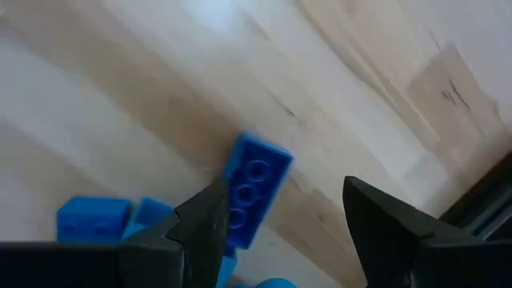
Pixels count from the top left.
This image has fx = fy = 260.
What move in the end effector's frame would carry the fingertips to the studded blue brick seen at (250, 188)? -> 1.6 cm to the left / 2.1 cm down / 3.7 cm forward
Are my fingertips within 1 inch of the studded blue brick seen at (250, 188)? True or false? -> false
